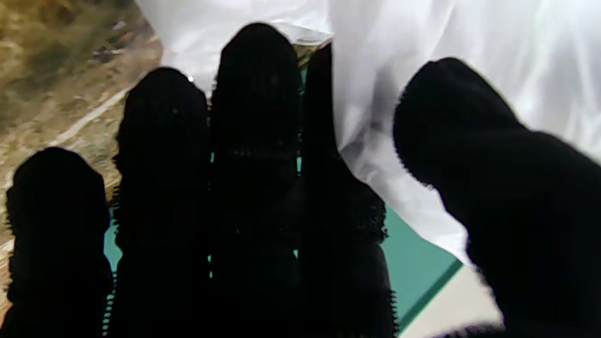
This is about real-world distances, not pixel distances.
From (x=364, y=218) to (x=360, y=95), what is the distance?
0.031 meters

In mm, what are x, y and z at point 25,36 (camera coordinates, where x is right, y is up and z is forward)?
(-55, 27, 69)

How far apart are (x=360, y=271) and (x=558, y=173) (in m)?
0.049

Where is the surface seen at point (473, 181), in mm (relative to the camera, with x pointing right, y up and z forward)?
(28, -2, 67)

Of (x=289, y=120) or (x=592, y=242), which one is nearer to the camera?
(x=592, y=242)

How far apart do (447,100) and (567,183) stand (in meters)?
0.026

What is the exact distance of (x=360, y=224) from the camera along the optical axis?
0.327ft

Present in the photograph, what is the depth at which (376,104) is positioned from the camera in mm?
98

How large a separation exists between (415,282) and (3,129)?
20.0cm

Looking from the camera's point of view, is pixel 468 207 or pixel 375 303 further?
pixel 375 303

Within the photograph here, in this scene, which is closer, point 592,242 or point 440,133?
point 592,242

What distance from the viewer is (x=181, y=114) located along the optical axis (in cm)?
7.8

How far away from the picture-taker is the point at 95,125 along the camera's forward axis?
4.63 inches

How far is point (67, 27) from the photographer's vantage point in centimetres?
7.5

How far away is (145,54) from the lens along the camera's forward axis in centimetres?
10.5

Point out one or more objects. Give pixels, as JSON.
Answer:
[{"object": "glove material", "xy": [445, 3]}]

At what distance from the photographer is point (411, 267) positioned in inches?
8.64

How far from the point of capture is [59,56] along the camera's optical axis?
80mm
